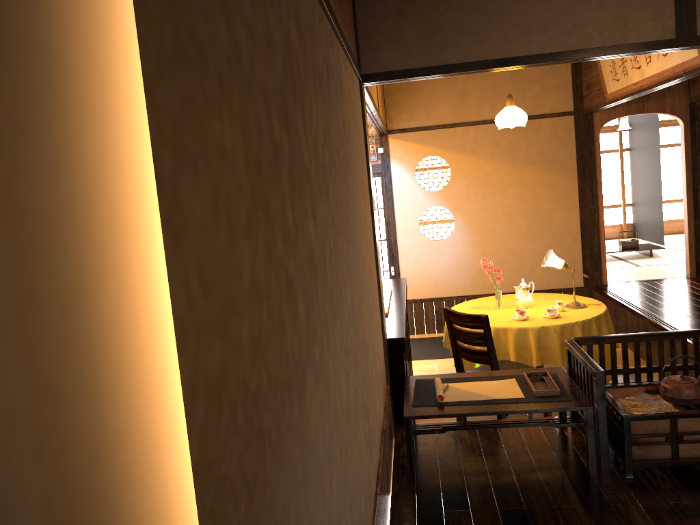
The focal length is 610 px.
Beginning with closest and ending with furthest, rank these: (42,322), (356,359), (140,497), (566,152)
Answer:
(42,322) < (140,497) < (356,359) < (566,152)

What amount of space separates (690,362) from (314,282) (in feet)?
14.5

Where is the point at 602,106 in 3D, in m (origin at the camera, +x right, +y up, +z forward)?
(2.61, 1.43, 6.25)

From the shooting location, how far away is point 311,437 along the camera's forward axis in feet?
3.73

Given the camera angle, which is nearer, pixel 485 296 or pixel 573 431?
pixel 573 431

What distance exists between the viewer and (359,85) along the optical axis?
327cm

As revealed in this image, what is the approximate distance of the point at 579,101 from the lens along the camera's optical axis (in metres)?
6.93

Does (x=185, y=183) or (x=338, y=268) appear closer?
(x=185, y=183)

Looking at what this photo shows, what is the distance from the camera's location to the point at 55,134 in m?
0.50

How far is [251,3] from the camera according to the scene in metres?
0.96

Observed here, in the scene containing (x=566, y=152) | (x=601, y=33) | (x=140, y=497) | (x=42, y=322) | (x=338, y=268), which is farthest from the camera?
(x=566, y=152)

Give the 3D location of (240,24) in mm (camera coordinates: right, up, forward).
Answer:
(-158, 320, 878)

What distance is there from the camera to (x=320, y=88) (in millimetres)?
1692

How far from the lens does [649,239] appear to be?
10.4 meters

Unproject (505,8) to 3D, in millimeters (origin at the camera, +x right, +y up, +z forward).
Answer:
(828, 1259, 3227)

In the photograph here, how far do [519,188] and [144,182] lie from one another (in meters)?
6.84

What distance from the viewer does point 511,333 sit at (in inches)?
183

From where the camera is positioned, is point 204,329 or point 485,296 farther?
point 485,296

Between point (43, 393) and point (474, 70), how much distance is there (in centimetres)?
314

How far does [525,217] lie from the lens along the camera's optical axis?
7.14 meters

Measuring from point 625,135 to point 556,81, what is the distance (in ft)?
30.4

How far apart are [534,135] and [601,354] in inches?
166

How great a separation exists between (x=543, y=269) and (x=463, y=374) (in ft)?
13.6
